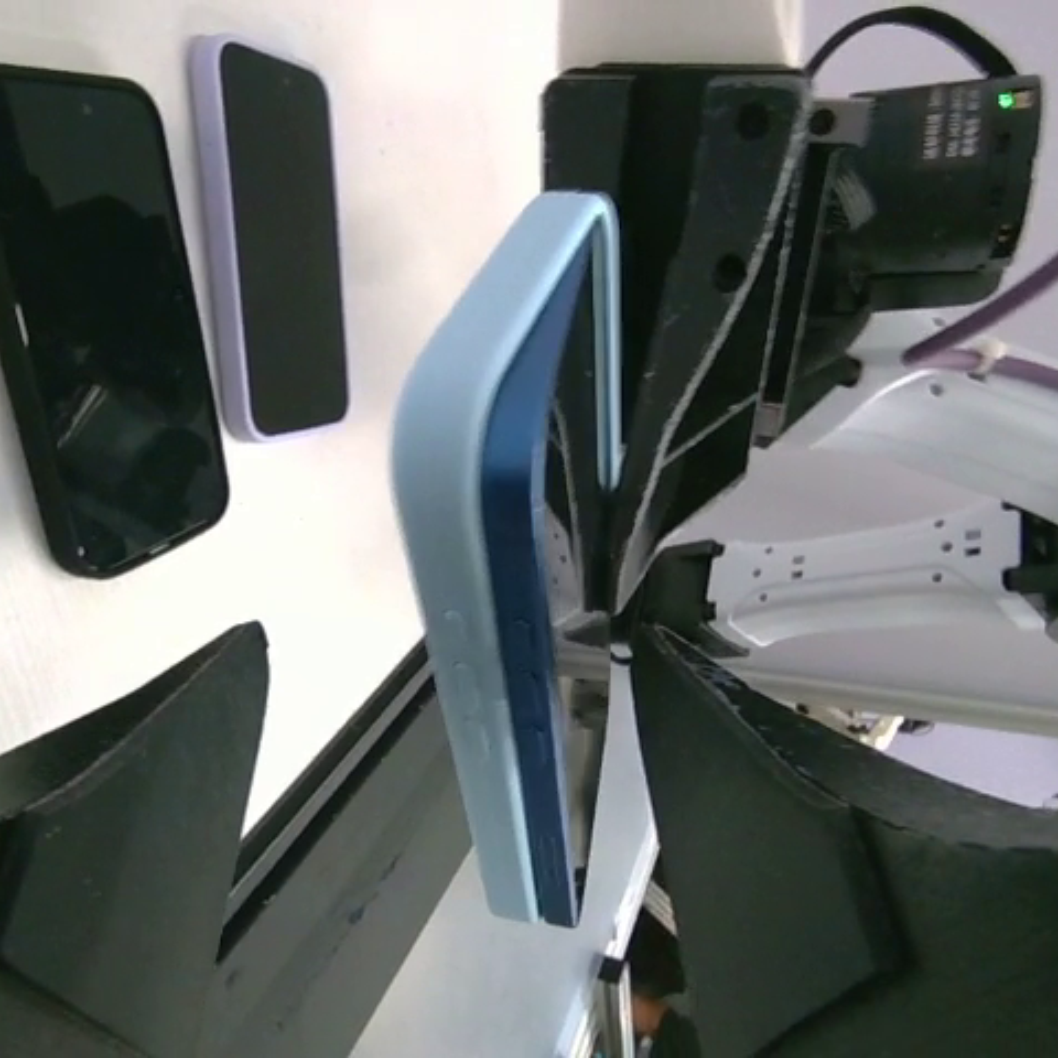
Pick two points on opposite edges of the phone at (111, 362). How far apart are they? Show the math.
Real span ~ 14.9 cm
Edge pixels: (34, 68), (161, 552)
Span in pixels = sqrt((161 - 34)**2 + (552 - 68)**2) = 500 px
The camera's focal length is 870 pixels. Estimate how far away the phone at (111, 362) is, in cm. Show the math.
Distance = focal length * real span / span in pixels = 870 * 14.9 / 500 = 25.9 cm
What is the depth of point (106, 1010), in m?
0.081
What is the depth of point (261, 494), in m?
0.361
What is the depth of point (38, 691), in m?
0.269
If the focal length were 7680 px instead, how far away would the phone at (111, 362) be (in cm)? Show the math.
Distance = focal length * real span / span in pixels = 7680 * 14.9 / 500 = 228.9 cm
